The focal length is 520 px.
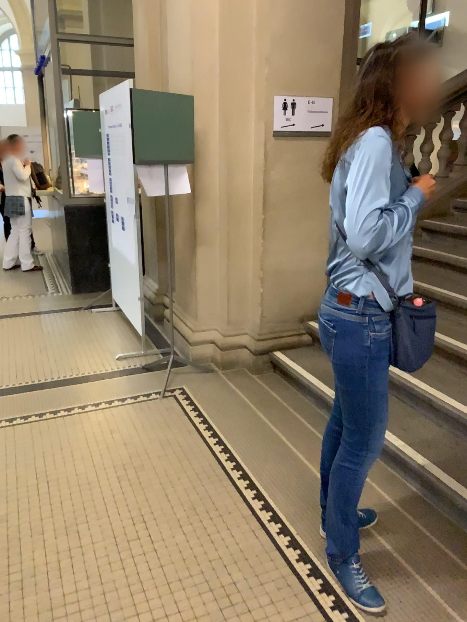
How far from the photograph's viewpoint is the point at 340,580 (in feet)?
6.06

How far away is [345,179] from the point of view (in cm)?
150

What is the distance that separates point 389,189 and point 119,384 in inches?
97.0

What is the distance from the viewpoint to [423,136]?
14.5ft

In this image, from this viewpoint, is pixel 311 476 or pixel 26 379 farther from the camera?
pixel 26 379

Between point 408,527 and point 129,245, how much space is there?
105 inches

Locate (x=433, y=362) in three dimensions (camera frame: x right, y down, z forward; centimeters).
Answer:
(115, 31, 302)

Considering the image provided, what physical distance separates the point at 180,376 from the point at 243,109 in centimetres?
182

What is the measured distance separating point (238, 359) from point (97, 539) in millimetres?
1866

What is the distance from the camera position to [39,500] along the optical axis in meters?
2.31

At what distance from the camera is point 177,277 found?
4156 millimetres

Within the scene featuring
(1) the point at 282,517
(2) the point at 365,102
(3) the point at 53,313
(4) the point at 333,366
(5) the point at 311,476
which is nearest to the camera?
(2) the point at 365,102

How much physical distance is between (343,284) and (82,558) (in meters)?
1.43

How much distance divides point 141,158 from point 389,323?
2235mm

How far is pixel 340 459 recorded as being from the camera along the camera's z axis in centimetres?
182

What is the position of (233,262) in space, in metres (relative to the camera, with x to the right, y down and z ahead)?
(-0.01, -0.33, 3.66)

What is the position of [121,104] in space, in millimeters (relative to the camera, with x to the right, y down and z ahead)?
(-781, -1417, 3600)

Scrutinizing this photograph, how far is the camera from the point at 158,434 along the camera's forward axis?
112 inches

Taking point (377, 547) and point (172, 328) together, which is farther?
point (172, 328)

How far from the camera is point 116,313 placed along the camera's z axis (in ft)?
16.3

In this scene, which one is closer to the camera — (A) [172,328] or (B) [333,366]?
(B) [333,366]

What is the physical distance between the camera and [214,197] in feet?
11.7

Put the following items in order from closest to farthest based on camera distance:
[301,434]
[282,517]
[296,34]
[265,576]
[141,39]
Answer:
1. [265,576]
2. [282,517]
3. [301,434]
4. [296,34]
5. [141,39]
